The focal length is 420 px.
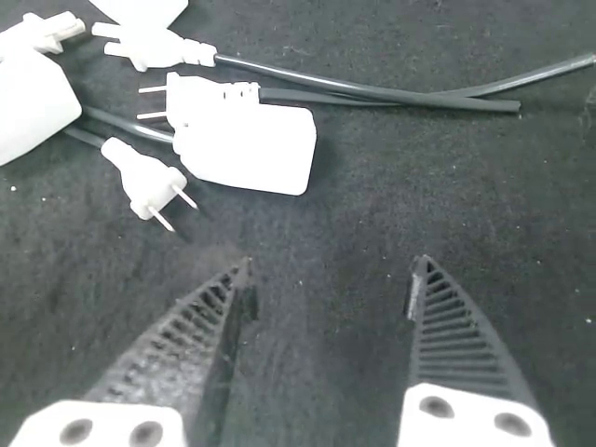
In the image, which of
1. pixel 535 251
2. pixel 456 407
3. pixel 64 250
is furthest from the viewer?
pixel 64 250

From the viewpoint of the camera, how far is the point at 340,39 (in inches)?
7.53

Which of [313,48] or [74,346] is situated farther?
[313,48]

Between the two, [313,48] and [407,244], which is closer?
[407,244]

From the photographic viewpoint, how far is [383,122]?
17.8 cm

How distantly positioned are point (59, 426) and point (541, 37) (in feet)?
0.697

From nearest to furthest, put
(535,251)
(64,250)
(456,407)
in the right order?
1. (456,407)
2. (535,251)
3. (64,250)

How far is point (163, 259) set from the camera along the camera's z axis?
17.4cm

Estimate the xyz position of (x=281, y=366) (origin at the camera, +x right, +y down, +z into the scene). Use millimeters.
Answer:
(-4, 55, 157)

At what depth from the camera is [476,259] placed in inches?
6.25

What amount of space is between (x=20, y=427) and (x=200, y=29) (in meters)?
0.186

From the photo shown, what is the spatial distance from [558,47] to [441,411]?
0.552 ft

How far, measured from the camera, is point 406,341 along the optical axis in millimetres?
154

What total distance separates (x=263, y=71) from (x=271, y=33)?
2.3cm

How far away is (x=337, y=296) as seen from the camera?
16.2 cm

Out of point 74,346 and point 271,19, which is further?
point 271,19

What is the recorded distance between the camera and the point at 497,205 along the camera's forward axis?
0.163 m

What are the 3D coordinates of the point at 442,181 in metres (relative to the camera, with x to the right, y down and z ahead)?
(0.060, -0.015, 0.168)

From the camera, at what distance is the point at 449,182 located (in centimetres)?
16.8

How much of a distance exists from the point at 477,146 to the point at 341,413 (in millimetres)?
115

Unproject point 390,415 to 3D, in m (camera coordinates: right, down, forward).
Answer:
(0.034, 0.069, 0.148)

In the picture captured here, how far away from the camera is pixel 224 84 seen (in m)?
0.181
